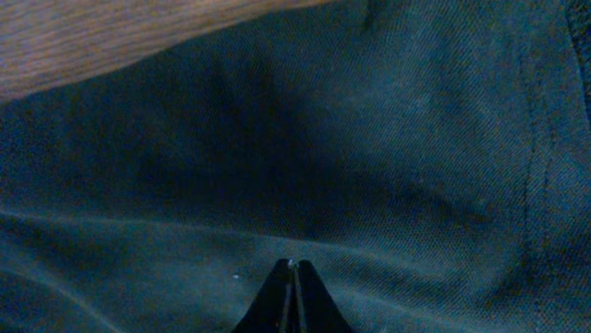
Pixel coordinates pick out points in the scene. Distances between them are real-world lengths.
Next, the distance between pixel (126, 146) and pixel (293, 42). A rough figure will do. Reply in plain English.
Looks like 9 cm.

Depth to pixel (503, 278), please. A rough figure will do. Reply in plain English.
Pixel (503, 278) sits about 10 cm away.

From this vantage point, how far off is pixel (126, 146)? A rough figure will do. Reply in plain English.
Estimated at 13 cm.

From this vantage point, how far off is pixel (478, 61)? A rough figure will do. Reply in plain English.
The depth is 9 cm.

What's the camera's distance to pixel (497, 140)? A rough figure will do. Reply in plain English.
Roughly 10 cm.

What's the distance to pixel (150, 229) from the camera position? A rough figure will do. Reply in plain English.
Pixel (150, 229) sits about 14 cm away.

